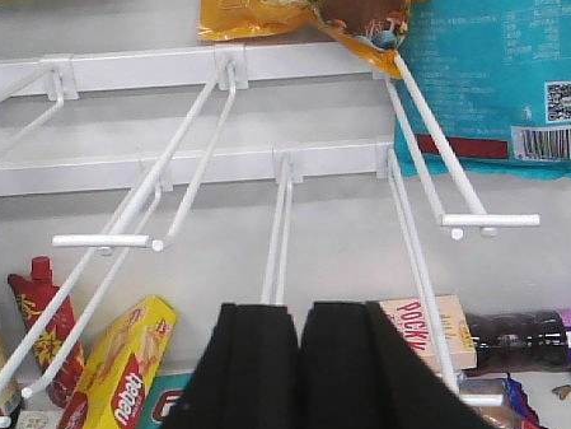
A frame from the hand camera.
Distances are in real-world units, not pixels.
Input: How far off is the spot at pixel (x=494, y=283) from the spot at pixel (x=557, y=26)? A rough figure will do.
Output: 34 centimeters.
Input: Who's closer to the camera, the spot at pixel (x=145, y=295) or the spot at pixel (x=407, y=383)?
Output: The spot at pixel (x=407, y=383).
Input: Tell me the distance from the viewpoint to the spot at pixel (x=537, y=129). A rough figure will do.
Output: 45 centimeters.
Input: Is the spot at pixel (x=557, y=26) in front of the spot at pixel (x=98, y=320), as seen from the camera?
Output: Yes.
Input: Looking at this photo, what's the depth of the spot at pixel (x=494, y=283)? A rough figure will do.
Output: 69 centimeters.
